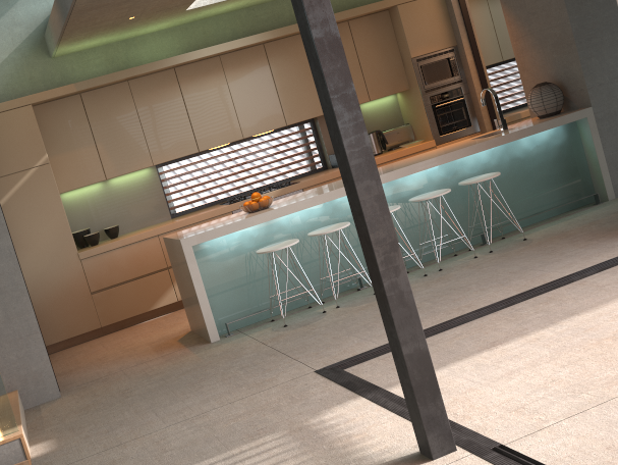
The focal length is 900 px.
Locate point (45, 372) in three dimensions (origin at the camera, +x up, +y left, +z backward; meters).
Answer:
(-1.11, 2.09, -7.02)

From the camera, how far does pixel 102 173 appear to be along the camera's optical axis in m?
9.35

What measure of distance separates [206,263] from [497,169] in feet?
9.52

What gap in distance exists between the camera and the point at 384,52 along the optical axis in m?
10.4

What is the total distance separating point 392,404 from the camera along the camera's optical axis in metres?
4.81

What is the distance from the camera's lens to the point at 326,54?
12.3 ft

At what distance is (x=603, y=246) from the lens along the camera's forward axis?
23.0ft

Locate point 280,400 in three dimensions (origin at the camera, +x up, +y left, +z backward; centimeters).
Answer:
(-100, 17, -542)

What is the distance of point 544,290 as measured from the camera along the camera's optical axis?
6220mm

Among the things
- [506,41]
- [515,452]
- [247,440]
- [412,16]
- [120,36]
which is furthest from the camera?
[506,41]

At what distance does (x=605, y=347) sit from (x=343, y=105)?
6.87 feet

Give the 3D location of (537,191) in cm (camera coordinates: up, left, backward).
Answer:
(39, -214, -866)

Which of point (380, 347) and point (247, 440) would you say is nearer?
point (247, 440)

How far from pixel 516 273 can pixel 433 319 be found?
99 centimetres

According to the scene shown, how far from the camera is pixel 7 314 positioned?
6913 mm

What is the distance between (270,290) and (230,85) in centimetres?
295

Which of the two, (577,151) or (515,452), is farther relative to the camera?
(577,151)

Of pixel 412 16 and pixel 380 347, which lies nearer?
pixel 380 347

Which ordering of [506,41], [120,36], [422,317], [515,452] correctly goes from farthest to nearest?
[506,41] > [120,36] > [422,317] > [515,452]

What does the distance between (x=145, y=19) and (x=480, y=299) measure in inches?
178

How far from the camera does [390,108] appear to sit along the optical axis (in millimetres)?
10864

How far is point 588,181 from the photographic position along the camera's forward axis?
8.85 meters

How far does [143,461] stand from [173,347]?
2.75m
